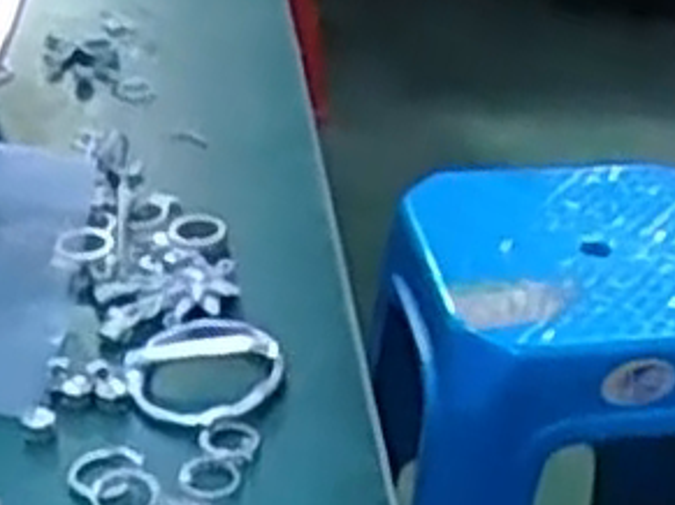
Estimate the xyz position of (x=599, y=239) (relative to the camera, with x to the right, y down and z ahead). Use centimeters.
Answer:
(20.5, -1.0, 114.6)

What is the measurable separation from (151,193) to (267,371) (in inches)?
6.37

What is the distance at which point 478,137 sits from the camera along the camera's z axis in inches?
85.76

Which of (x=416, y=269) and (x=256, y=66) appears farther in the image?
(x=416, y=269)

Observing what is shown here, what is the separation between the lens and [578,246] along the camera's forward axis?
1.133m

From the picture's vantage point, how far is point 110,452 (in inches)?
21.86

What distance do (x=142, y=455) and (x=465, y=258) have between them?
614mm

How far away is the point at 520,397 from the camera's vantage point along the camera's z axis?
1057 mm

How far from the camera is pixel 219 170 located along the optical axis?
2.445 feet

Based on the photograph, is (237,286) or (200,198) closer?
(237,286)

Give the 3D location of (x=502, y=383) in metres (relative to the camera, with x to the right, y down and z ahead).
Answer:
(0.118, 0.094, 1.059)

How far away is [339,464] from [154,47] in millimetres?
395

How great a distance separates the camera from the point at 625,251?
113.5 centimetres

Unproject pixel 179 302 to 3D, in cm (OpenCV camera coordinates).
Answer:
(-6.5, 2.1, 63.5)

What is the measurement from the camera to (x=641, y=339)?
1053 millimetres

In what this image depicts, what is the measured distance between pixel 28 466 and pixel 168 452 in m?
0.049

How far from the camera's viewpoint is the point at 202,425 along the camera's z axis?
1.858 ft

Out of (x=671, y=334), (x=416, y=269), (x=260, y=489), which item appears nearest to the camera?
(x=260, y=489)

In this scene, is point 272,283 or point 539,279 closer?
point 272,283

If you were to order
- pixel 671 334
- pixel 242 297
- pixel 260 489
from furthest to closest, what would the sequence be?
pixel 671 334 → pixel 242 297 → pixel 260 489

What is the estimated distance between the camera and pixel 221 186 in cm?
72.3

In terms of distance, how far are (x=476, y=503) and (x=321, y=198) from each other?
0.432 metres

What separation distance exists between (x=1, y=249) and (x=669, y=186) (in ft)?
2.338
